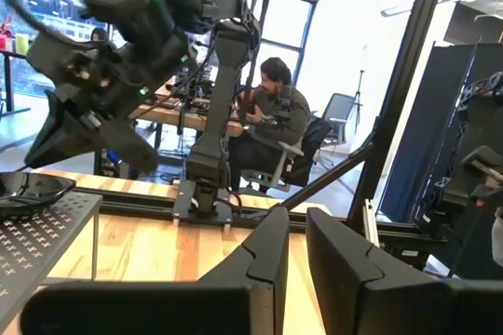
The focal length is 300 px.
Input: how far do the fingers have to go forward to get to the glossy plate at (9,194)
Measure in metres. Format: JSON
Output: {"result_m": 0.184}
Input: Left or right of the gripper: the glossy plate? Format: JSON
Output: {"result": "left"}
